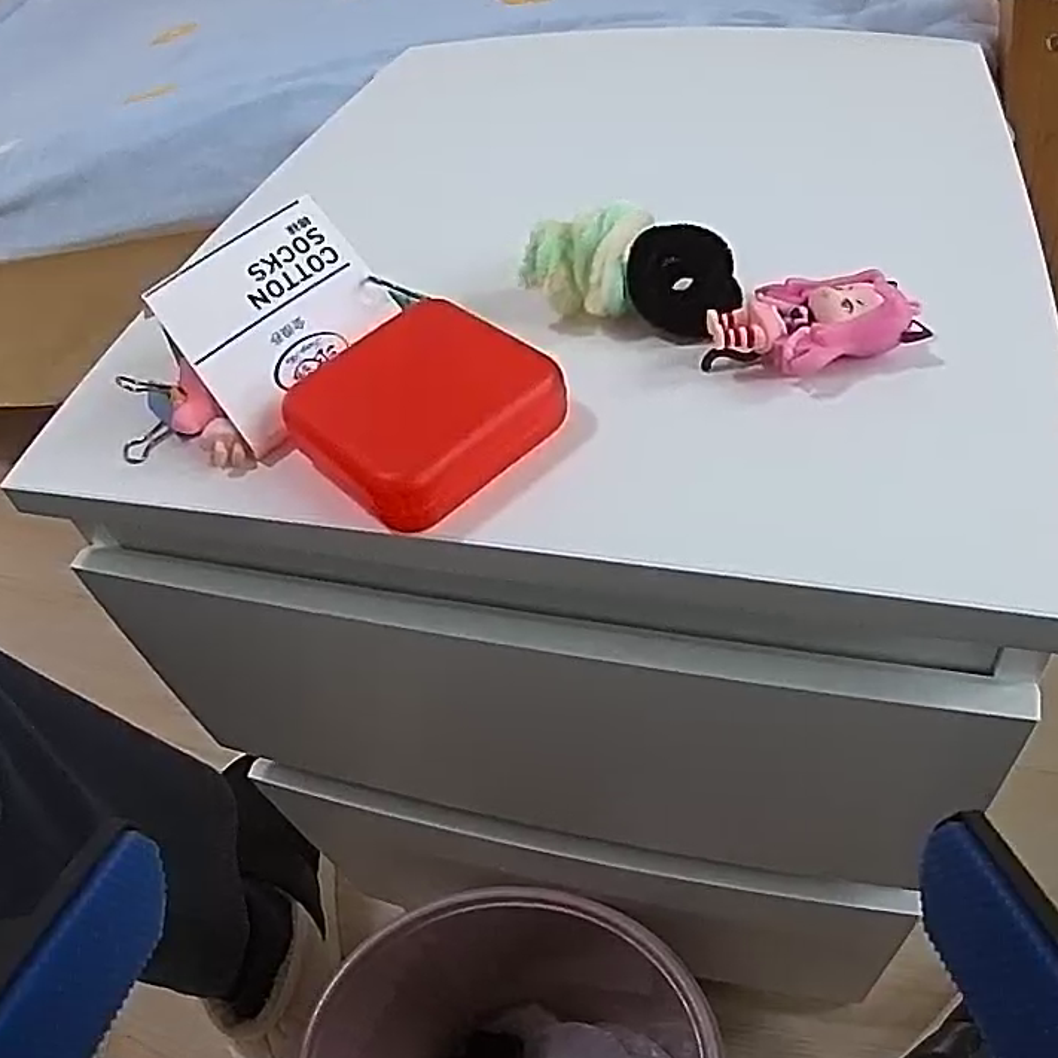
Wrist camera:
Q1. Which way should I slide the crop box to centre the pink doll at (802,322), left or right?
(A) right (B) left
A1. (A)

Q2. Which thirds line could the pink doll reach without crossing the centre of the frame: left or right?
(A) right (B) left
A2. (A)

